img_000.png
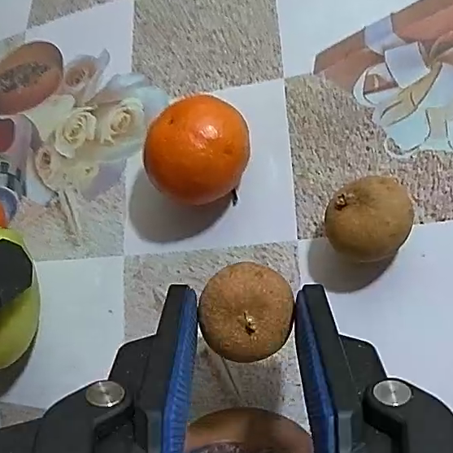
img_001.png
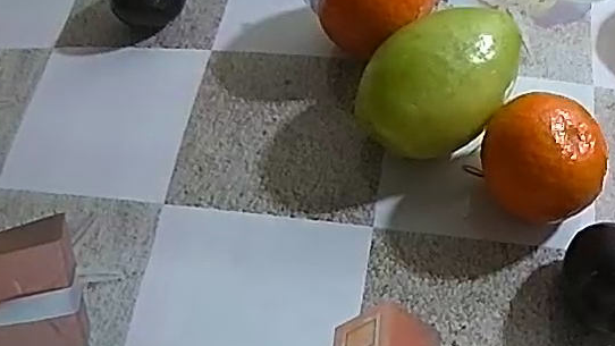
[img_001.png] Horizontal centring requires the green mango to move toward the left.
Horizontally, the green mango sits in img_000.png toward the left.
